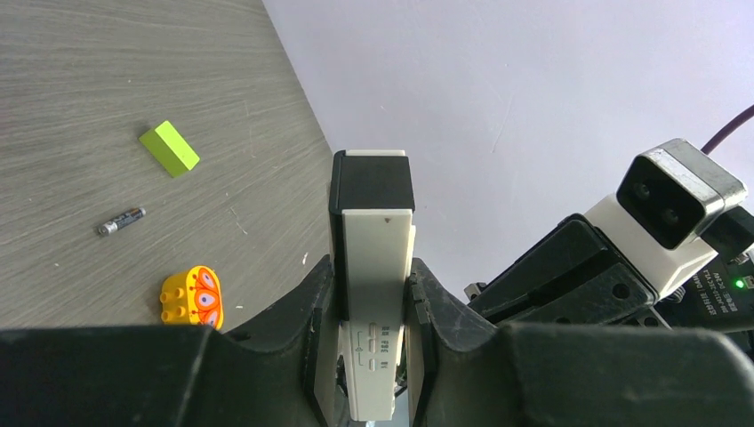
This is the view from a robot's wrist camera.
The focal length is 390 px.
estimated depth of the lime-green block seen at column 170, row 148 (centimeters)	37.6
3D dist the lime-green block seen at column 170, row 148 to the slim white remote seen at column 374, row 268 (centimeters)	34.1
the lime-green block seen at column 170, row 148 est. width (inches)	1.4
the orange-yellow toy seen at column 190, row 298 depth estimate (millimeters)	333
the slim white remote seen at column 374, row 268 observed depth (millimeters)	114
